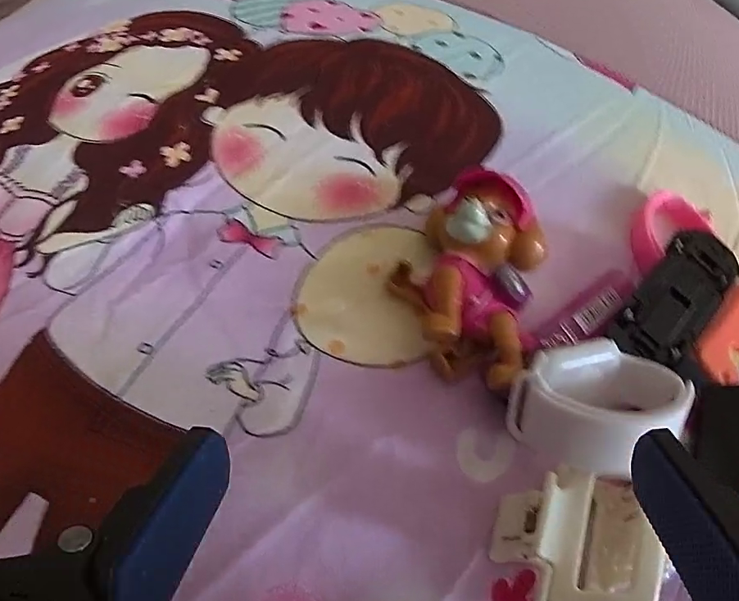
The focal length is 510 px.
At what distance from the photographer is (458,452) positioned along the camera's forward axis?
157mm

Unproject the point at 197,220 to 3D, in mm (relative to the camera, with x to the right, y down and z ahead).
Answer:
(-71, -32, 195)

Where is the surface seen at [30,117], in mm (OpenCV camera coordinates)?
(-184, -95, 212)

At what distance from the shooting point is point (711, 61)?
38.3 centimetres

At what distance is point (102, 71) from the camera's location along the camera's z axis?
0.232 metres

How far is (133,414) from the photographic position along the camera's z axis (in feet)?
0.491

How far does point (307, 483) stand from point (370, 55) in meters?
0.226

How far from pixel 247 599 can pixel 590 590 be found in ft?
0.319

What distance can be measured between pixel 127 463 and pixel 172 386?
0.099ft

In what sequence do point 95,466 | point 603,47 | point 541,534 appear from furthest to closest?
point 603,47
point 95,466
point 541,534

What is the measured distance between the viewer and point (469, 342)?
16.9 cm

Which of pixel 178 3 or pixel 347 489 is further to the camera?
pixel 178 3

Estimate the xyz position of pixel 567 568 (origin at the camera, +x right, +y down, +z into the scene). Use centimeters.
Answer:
(5.3, 7.6, 11.9)

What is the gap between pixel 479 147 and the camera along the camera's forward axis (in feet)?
0.761

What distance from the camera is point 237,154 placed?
0.213 metres

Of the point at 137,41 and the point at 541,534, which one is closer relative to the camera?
the point at 541,534

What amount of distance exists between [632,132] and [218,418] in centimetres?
27.1

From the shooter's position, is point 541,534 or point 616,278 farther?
point 616,278

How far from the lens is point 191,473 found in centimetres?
9.3

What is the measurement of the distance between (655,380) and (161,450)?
16.4 centimetres

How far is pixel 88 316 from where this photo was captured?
166 mm

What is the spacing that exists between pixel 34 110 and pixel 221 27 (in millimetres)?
121

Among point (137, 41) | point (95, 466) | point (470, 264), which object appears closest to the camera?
point (95, 466)
